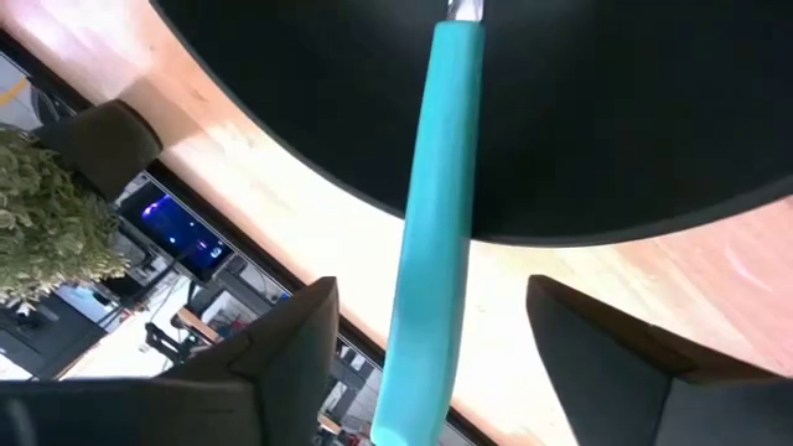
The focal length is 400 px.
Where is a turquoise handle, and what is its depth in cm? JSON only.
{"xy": [436, 223], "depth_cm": 8.2}
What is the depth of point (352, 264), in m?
0.368
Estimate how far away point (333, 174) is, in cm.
10.7
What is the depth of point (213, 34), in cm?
10.3
